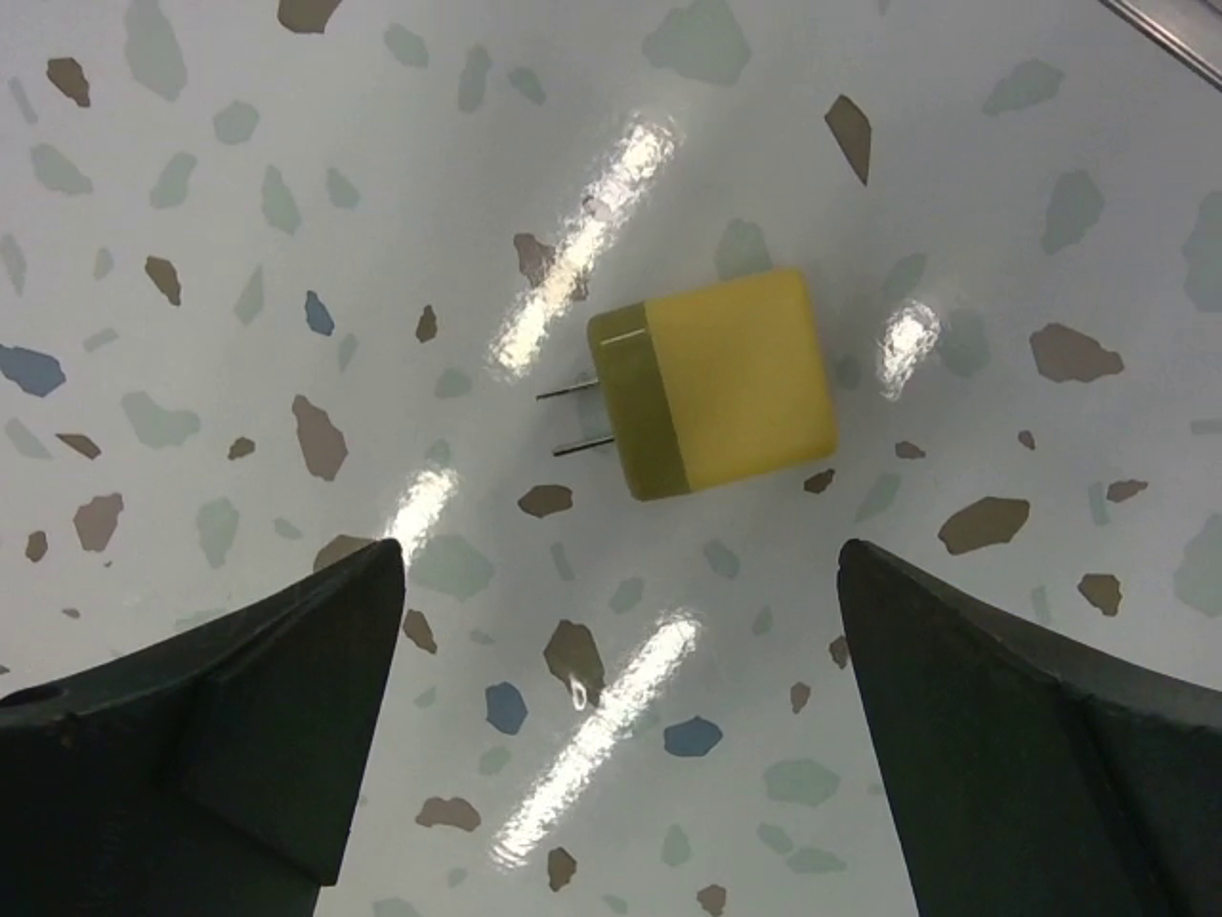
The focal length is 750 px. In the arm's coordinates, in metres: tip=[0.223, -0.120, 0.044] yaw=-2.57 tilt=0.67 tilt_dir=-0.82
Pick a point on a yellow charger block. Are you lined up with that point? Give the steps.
Yellow charger block: at (711, 373)
Where the gripper would land if lowered vertically: (642, 508)
Gap right in the picture ≈ 0.016 m
Gap up in the picture ≈ 0.036 m
Picture right, in the arm's axes = (cos(yaw), sin(yaw)) = (cos(-2.57), sin(-2.57)) = (-0.841, -0.541)
Picture up, in the arm's axes = (-sin(yaw), cos(yaw)) = (0.541, -0.841)
Move = gap right × picture right + gap up × picture up = 0.016 × (-0.841, -0.541) + 0.036 × (0.541, -0.841) = (0.006, -0.039) m
Target = tip + move = (0.223, -0.120) + (0.006, -0.039) = (0.229, -0.159) m
Length of the move = √(0.006² + (-0.039)²) = 0.039 m
Lined up (within 0.02 m)? 0.039 ≥ 0.02, so no
